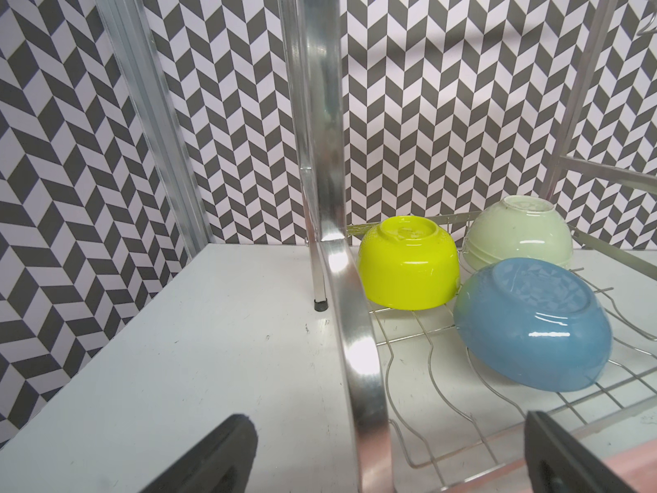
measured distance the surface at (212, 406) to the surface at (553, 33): 54.4 centimeters
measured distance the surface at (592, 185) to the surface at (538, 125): 13.9 centimeters
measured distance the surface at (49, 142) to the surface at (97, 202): 6.6 centimeters
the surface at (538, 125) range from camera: 37.4 centimeters
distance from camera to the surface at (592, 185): 40.0 centimeters
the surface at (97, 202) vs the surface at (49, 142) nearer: The surface at (49, 142)
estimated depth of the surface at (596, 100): 34.8 centimeters
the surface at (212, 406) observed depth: 23.8 centimeters
